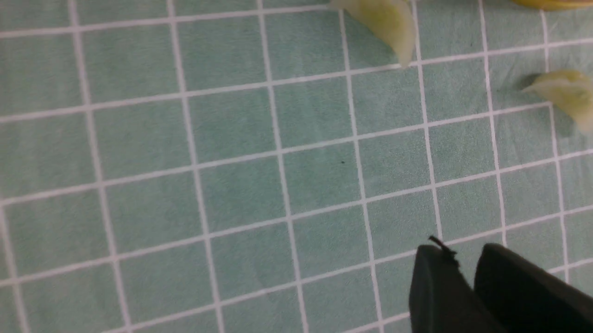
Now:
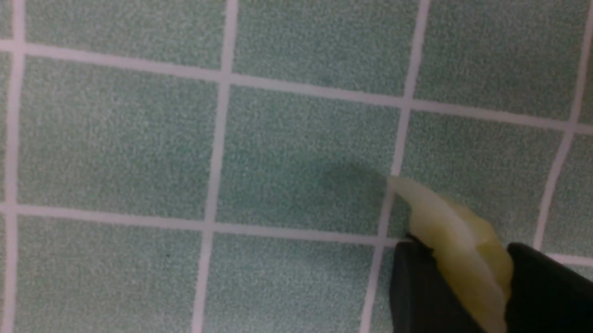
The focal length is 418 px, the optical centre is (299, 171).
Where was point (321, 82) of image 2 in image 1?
out of view
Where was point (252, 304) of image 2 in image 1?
[290, 54]
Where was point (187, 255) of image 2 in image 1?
[256, 35]
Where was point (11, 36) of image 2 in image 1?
out of view
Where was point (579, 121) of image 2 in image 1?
out of view
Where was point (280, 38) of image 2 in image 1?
out of view
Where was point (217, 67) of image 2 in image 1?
out of view
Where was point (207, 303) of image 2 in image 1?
[271, 56]
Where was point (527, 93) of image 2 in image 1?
out of view
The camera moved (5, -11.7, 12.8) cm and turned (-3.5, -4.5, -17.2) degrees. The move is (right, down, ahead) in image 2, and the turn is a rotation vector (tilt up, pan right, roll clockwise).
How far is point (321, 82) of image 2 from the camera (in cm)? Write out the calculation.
Match in image 1: out of view, so can't triangulate
Estimated depth ~ 10.7 cm
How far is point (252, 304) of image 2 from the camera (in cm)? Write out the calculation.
Match in image 1: (290, 54)
Lens distortion: small
Corrected for the turn = (290, 54) rotated by (3.5, 4.5, 17.2) degrees = (362, 33)
Shift in y = 33 - 304 = -271 px
Pixels from centre = 33 - 171 = -138 px
Depth = (focal length * move down - pixels from centre * move ahead) / shift = (418 * (-11.7) - (-138) * 12.8) / (-271) = (-4890.6 - (-1766.4)) / (-271) = -3124.2 / (-271) = 11.5 cm
